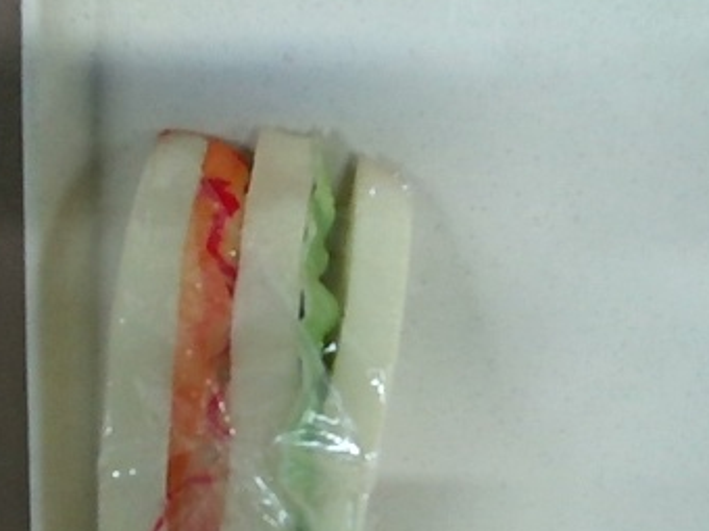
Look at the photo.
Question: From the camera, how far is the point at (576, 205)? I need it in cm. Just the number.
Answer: 17.0

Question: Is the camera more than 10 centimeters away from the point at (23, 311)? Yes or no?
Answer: Yes

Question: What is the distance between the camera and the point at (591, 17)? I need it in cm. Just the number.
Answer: 16.1

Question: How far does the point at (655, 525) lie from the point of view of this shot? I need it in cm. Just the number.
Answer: 19.1

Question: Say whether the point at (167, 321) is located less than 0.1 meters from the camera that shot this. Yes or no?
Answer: No

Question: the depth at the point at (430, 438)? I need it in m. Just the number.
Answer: 0.185

